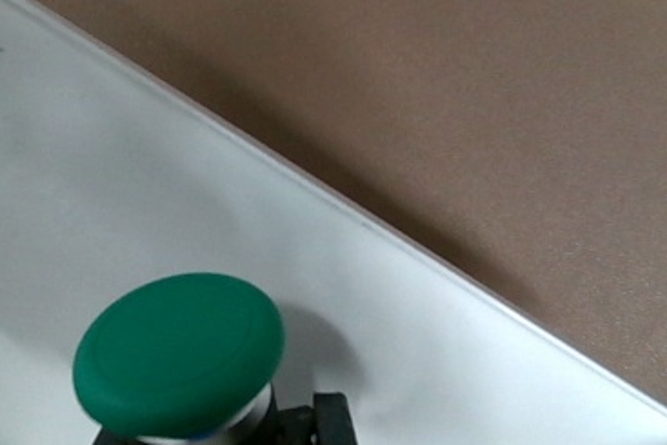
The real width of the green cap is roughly 4 cm.
